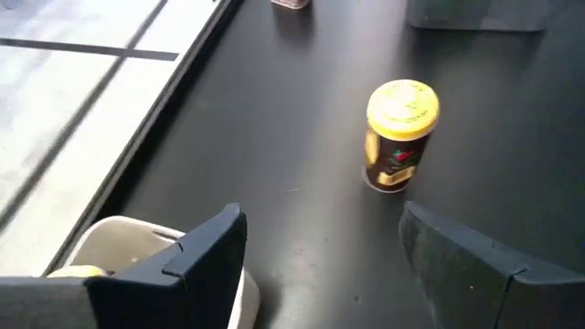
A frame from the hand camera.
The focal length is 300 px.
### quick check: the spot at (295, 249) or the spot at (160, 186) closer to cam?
I'd say the spot at (295, 249).

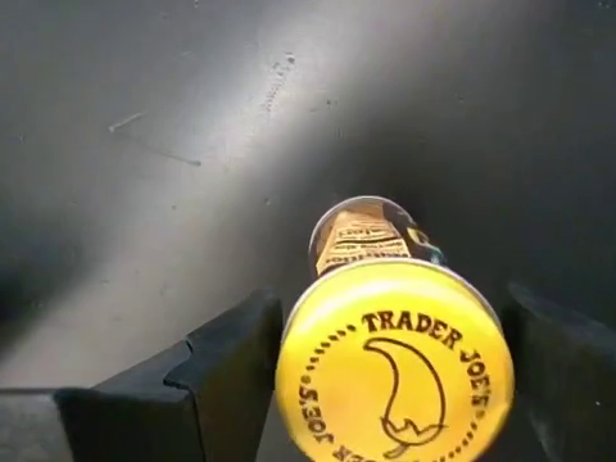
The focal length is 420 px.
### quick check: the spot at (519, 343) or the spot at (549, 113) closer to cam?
I'd say the spot at (519, 343).

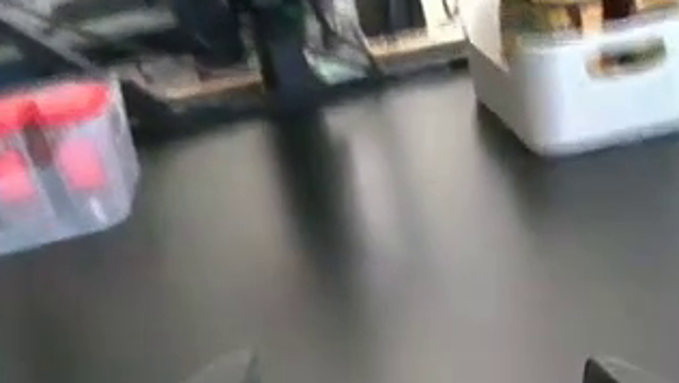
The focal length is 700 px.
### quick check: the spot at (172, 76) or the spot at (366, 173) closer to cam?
I'd say the spot at (366, 173).

